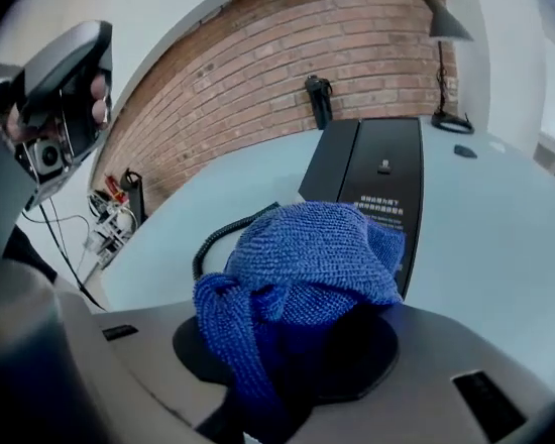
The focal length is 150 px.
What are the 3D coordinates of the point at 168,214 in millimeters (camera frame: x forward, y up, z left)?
(446, 18, 359)

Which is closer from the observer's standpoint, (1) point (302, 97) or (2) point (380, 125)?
(2) point (380, 125)

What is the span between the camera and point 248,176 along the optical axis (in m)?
0.417

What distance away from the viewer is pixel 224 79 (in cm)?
51.7

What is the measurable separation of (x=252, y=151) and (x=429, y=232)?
655mm

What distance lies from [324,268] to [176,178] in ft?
4.496

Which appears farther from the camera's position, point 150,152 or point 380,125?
point 150,152

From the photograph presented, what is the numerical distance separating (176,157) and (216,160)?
0.447m

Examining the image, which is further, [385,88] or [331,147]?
[385,88]

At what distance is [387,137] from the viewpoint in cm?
12.2

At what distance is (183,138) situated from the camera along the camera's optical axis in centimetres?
80.5

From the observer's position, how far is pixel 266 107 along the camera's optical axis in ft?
1.893

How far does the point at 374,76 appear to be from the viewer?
35.9 cm

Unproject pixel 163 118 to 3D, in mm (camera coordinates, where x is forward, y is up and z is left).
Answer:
(726, 636, 742)

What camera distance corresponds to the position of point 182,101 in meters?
0.630

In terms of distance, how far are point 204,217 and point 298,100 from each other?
59.1 cm

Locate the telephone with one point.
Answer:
(385, 167)

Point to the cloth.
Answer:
(309, 252)

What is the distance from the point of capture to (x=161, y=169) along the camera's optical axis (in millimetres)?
1059
